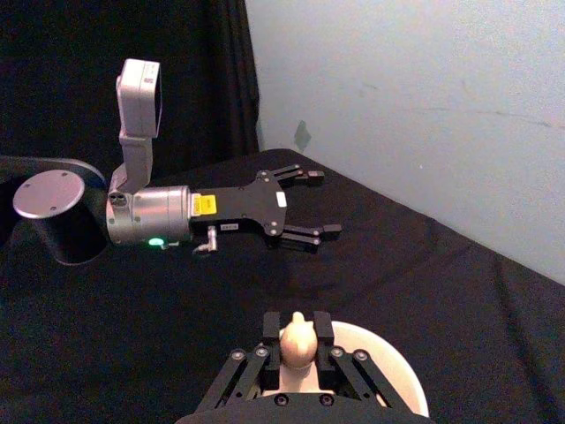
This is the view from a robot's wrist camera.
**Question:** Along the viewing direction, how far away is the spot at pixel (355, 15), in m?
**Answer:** roughly 0.560 m

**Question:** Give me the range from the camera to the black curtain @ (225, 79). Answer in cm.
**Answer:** roughly 88.7 cm

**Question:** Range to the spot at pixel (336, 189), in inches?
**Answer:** roughly 26.0 in

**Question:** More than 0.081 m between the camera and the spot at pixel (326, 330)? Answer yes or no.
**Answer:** yes

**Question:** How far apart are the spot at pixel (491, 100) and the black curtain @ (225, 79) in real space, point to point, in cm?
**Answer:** roughly 64.6 cm

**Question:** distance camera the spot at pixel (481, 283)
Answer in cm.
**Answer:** roughly 41.2 cm

